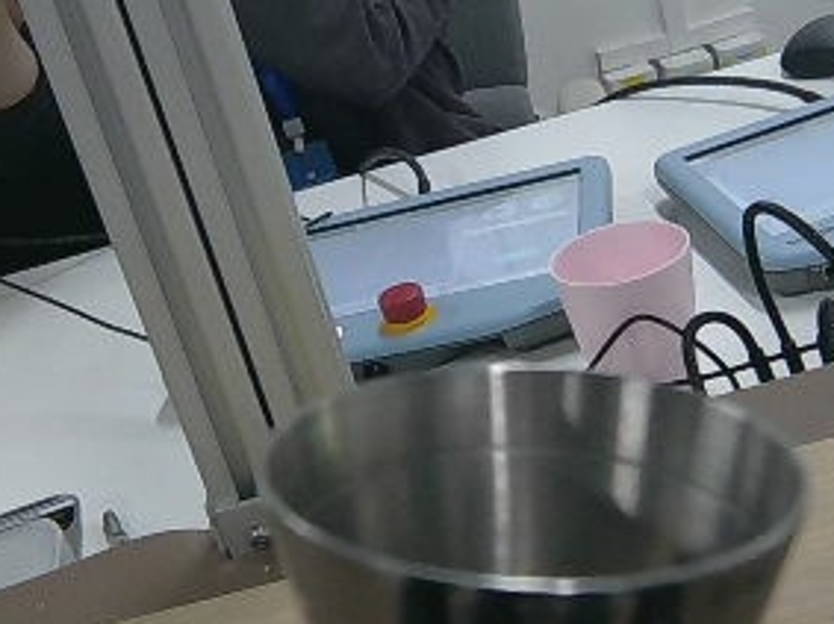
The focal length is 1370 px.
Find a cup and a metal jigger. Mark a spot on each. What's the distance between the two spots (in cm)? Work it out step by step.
Cup: at (620, 272), depth ≈ 74.7 cm
Metal jigger: at (534, 557), depth ≈ 13.7 cm
Difference across the image ≈ 10.3 cm
Depth difference = 74.7 - 13.7 = 61.0 cm
Total distance = √(difference across the image² + depth difference²) = √(10.3² + 61.0²) = 61.9 cm
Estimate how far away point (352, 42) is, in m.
1.198
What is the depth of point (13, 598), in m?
0.536
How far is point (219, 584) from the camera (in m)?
0.501
